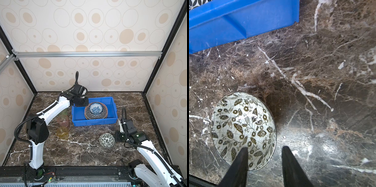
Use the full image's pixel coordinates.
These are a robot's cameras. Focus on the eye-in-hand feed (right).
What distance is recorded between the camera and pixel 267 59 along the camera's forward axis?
0.667 feet

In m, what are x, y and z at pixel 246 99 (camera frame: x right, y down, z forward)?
(-0.067, 0.011, 0.186)

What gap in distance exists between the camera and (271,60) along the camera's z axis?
0.663 ft

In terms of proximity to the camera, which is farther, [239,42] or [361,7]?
[239,42]

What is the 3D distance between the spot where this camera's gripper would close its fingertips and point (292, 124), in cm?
11.1

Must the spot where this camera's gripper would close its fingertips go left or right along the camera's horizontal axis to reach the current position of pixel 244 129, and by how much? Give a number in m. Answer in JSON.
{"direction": "left", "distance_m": 0.063}

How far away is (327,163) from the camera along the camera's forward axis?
19.1 cm

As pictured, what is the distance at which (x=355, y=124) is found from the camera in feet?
0.60

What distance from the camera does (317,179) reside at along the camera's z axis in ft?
0.64

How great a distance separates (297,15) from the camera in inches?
6.38

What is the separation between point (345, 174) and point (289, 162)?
0.17 metres

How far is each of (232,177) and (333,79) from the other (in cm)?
18.2

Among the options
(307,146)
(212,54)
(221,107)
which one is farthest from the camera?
(212,54)

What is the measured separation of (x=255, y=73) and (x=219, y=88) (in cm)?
9.8

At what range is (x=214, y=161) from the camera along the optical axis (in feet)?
0.76

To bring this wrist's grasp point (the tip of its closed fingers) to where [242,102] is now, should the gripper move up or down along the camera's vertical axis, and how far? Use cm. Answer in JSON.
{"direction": "up", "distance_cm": 3.3}

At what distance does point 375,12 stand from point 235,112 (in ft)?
0.89

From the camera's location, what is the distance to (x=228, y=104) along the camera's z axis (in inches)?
7.01

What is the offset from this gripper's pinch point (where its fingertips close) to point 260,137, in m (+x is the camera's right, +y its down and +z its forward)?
(-0.026, 0.029, 0.105)

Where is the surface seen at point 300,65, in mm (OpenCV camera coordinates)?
(29, -46, 194)

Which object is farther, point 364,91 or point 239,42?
point 239,42

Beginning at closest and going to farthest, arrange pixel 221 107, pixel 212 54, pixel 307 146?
pixel 221 107
pixel 307 146
pixel 212 54

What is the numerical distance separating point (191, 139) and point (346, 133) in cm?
35.2

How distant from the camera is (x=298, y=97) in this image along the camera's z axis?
196mm

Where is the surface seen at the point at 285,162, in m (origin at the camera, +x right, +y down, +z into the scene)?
(0.002, 0.049, 0.081)

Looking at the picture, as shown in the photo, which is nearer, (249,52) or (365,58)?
(365,58)

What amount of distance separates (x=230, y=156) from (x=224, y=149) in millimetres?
16
